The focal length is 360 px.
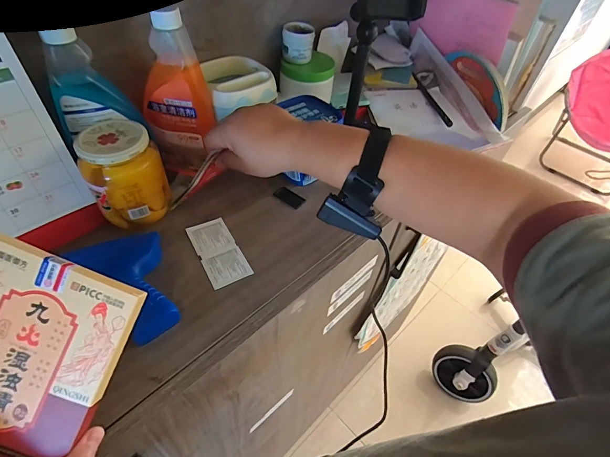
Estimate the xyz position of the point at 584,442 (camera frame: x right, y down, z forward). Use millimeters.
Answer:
(131, 100, 166)

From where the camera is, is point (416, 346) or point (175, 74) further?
point (416, 346)

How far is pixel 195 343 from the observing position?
1.180 ft

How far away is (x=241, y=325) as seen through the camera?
37.7 cm

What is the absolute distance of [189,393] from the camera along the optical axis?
338 mm

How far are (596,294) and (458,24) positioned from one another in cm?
57.9

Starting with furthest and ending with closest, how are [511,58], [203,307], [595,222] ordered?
[511,58] → [203,307] → [595,222]

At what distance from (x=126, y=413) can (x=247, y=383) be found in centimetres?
17.2

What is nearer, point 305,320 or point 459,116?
point 305,320

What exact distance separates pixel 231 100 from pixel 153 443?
1.311 feet

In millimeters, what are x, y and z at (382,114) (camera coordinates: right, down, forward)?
(137, -202, 631)

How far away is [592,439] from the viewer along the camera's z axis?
165mm

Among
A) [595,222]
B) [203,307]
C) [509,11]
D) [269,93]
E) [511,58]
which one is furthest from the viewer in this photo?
[511,58]

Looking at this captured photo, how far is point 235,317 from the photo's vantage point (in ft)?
1.251

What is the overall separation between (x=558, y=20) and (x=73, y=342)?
32.03 inches

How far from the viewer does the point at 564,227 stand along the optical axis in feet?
0.787

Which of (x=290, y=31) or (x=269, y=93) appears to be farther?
(x=290, y=31)

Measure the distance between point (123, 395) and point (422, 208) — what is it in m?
0.316

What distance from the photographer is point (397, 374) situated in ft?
5.221

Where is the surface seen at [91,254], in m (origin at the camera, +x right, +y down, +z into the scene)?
(-0.225, 0.028, 0.375)

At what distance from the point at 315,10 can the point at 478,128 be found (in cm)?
35.1

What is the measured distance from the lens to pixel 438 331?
1.644 m

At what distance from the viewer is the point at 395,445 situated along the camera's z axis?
254 mm
